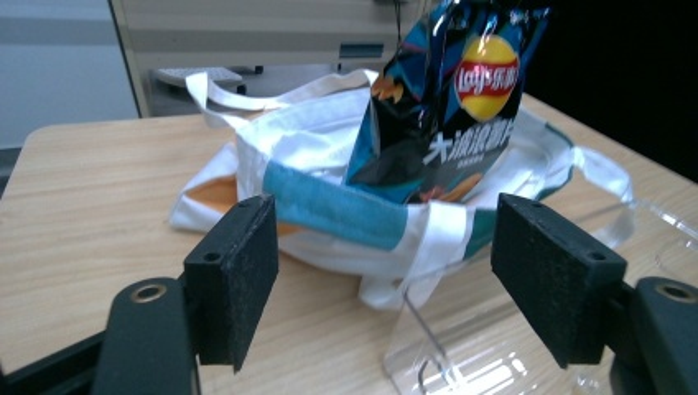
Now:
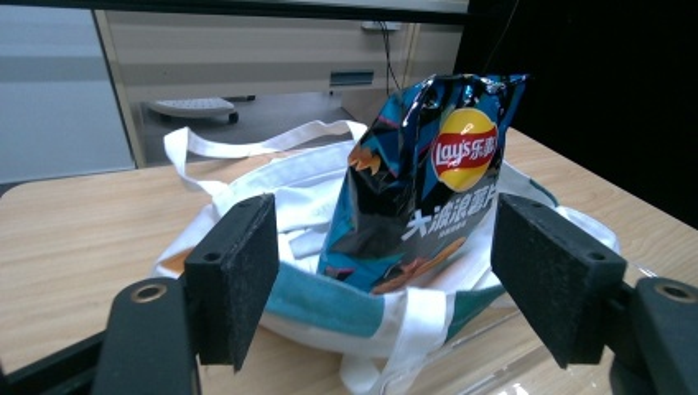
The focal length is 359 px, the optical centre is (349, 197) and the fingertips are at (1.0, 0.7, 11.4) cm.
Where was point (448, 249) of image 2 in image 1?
[465, 184]
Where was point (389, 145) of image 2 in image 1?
[412, 71]
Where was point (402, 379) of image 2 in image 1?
[423, 285]
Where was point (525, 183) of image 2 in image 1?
[541, 128]
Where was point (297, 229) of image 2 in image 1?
[314, 171]
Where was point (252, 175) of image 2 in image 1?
[272, 116]
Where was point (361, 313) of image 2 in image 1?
[384, 223]
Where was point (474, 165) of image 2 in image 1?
[495, 94]
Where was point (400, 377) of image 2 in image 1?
[421, 283]
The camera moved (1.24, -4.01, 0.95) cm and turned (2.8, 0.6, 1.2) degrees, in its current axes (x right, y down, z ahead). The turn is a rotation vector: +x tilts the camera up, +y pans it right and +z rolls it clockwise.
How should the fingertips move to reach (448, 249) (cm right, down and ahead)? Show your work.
Match in image 1: (465, 184)
Lens distortion: small
Without the rotation = (465, 184) rotated by (-2.8, -0.6, -1.2) degrees = (461, 199)
Disparity in y = 199 - 249 = -50 px
Pixels from centre = 199 - 197 = 2 px
Depth = (focal length * move down - pixels from centre * move ahead) / disparity = (359 * (-4.01) - 2 * 0.95) / (-50) = (-1439.59 - 1.9) / (-50) = -1441.49 / (-50) = 28.8 cm
Right of the camera = (x - centre x) * depth / focal length = (448 - 349) * 28.8 / 359 = 7.9 cm
Down from the camera = (y - centre y) * depth / focal length = (249 - 197) * 28.8 / 359 = 4.2 cm
Offset = (right, down, depth) - fingertips = (7.9, 4.2, 28.8) - (1.0, 0.7, 11.4) = (6.9, 3.5, 17.4) cm
Is that point where the fingertips would close? no
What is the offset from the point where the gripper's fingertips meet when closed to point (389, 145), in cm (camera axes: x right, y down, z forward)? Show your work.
Match in image 1: (412, 71)
Lens distortion: small
Without the rotation = (412, 71) rotated by (-2.8, -0.6, -1.2) degrees = (405, 89)
Disparity in y = 89 - 145 = -56 px
Pixels from centre = 89 - 197 = -108 px
Depth = (focal length * move down - pixels from centre * move ahead) / disparity = (359 * (-4.01) - (-108) * 0.95) / (-56) = (-1439.59 - (-102.6)) / (-56) = -1336.99 / (-56) = 23.9 cm
Right of the camera = (x - centre x) * depth / focal length = (389 - 349) * 23.9 / 359 = 2.7 cm
Down from the camera = (y - centre y) * depth / focal length = (145 - 197) * 23.9 / 359 = -3.5 cm
Offset = (right, down, depth) - fingertips = (2.7, -3.5, 23.9) - (1.0, 0.7, 11.4) = (1.7, -4.2, 12.5) cm
Is that point where the fingertips would close? no
